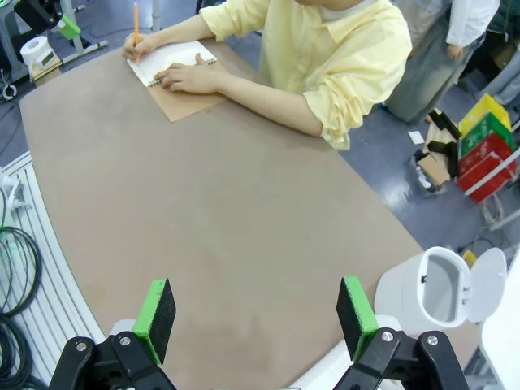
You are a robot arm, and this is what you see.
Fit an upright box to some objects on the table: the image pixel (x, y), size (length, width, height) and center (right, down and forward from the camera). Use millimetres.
1. white trash bin: [435, 288]; [136, 134, 224]; [293, 158, 411] mm

